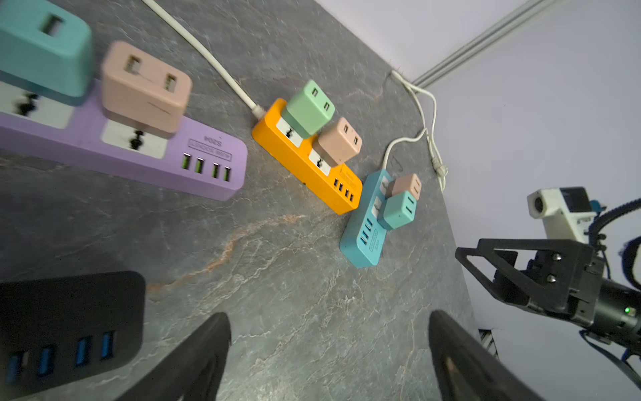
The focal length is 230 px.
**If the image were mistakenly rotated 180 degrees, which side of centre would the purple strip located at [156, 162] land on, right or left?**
right

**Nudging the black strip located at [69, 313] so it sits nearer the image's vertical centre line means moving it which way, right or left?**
right

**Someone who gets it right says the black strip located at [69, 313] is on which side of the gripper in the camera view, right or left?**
left

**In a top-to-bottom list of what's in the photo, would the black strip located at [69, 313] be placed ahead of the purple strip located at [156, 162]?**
no

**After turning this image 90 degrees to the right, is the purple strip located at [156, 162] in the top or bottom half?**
top

